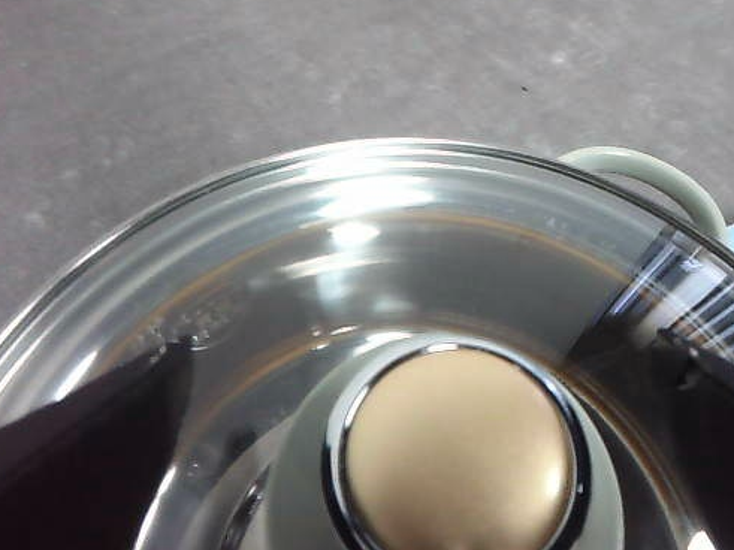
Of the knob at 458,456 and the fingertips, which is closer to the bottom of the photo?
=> The knob at 458,456
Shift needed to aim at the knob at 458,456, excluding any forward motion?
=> 0.6 centimeters to the right / 1.0 centimeters down
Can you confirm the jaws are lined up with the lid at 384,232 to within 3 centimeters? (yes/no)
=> Yes
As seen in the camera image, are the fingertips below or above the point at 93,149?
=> Below
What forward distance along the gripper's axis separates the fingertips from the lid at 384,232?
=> 8.7 centimeters
